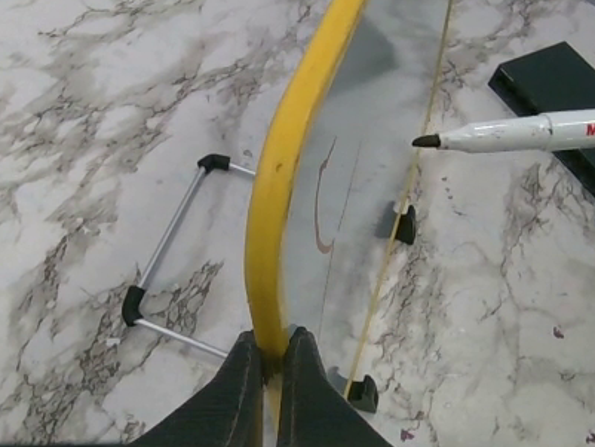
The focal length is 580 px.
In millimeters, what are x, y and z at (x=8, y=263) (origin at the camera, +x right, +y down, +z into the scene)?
(-188, 26, 376)

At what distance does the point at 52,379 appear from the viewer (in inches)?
13.36

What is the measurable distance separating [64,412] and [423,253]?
274mm

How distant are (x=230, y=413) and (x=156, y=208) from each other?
34.6 cm

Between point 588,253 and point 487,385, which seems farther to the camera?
point 588,253

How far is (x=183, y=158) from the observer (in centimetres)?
45.1

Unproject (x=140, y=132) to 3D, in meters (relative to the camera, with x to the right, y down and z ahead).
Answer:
(-0.121, -0.069, 0.457)

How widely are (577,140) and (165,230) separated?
1.009 feet

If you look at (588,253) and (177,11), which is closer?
(588,253)

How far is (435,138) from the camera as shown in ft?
0.51

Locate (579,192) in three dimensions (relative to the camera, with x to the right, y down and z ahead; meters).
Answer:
(0.251, -0.027, 0.516)

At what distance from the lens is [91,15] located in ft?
1.71

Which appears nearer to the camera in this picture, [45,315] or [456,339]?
[45,315]

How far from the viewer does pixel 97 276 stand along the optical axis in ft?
1.25

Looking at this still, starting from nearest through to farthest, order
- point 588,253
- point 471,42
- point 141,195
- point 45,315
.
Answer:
point 45,315
point 141,195
point 588,253
point 471,42

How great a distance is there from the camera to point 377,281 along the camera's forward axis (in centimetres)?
42.3

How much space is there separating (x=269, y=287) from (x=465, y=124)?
46.8 centimetres

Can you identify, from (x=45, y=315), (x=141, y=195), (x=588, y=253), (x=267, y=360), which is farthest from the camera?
(x=588, y=253)

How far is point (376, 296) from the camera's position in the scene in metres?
0.41

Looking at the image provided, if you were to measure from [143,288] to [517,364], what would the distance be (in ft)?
0.87

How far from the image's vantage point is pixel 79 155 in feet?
1.43

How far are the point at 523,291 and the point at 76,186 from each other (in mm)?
342

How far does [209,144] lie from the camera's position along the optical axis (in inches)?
18.26
